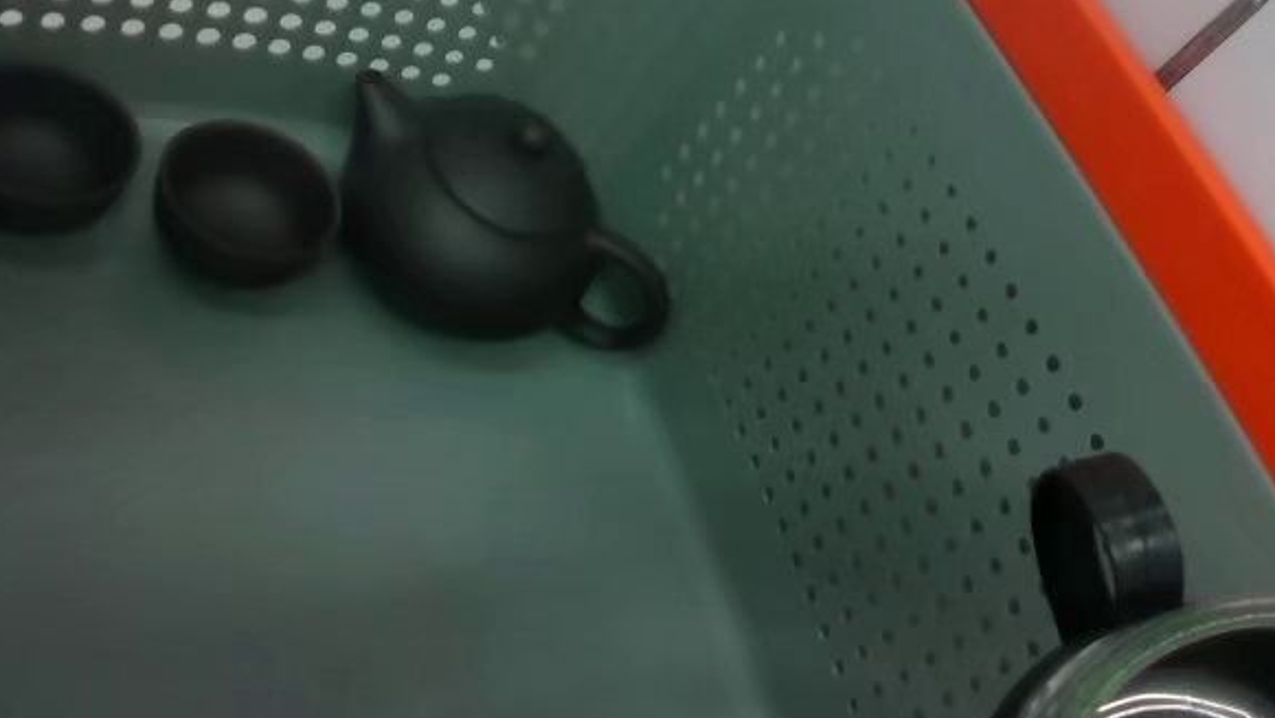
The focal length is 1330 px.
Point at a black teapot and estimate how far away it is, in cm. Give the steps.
Location: (470, 218)
Edge pixels: (341, 187), (637, 249)
Span in pixels = sqrt((637 - 341)^2 + (249 - 187)^2) = 302 px
Actual span: about 8.8 cm
Distance = focal length * actual span / span in pixels = 1330 * 8.8 / 302 = 38.8 cm
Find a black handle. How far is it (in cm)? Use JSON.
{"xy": [606, 337], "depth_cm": 39.9}
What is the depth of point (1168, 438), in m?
0.275
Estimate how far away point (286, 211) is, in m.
0.370
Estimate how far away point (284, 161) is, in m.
0.378
